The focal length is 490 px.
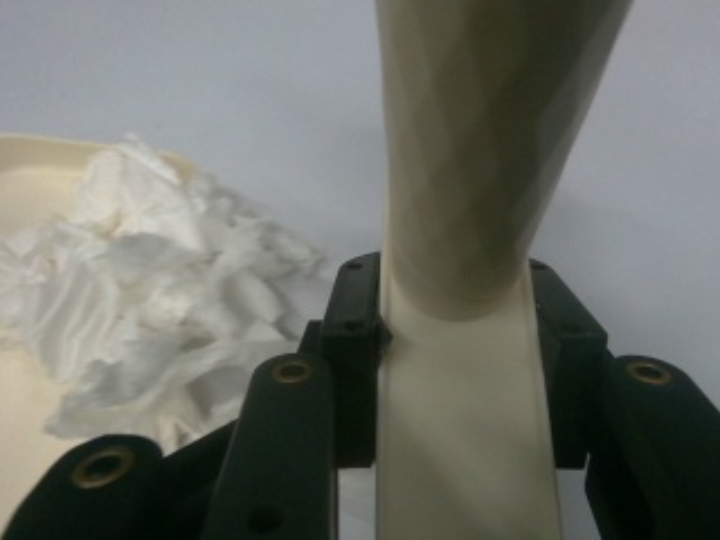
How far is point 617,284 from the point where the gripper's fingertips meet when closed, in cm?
10.1

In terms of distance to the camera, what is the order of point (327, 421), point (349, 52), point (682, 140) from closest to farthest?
point (327, 421) → point (682, 140) → point (349, 52)

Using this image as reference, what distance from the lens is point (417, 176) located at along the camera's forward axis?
0.204 ft

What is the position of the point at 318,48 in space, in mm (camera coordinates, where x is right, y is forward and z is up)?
(-21, 256, 116)

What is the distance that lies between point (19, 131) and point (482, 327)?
0.26 metres

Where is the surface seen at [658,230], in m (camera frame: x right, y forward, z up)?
(0.116, 0.183, 0.015)

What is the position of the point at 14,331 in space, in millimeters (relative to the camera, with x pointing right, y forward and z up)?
(-128, 190, -23)

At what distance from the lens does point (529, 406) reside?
0.07 m

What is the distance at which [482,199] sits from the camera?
0.06 metres

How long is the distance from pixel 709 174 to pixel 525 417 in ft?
0.60

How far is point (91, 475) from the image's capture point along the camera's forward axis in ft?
0.19

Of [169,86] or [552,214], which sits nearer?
[552,214]

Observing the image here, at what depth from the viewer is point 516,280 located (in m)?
0.08

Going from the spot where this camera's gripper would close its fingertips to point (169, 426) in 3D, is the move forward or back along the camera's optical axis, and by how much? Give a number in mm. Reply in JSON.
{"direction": "forward", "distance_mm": 54}

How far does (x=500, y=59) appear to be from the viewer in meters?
0.04

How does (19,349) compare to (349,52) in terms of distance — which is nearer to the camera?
(19,349)

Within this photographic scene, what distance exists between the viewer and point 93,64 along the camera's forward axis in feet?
0.88

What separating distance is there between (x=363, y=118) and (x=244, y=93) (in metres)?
0.06

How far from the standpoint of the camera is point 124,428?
16.3cm

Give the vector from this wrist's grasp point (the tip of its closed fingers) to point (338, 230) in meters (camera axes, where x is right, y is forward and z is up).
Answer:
(-0.025, 0.086, 0.022)

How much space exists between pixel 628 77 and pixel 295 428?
239mm

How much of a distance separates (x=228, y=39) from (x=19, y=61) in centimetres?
11.3

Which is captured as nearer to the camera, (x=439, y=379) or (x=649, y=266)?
(x=439, y=379)

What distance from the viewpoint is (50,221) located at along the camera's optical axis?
210 millimetres

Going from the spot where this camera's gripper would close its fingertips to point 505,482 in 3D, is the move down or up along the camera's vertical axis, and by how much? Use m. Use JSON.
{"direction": "down", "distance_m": 0.023}

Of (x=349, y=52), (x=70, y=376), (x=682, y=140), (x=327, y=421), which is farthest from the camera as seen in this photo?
(x=349, y=52)
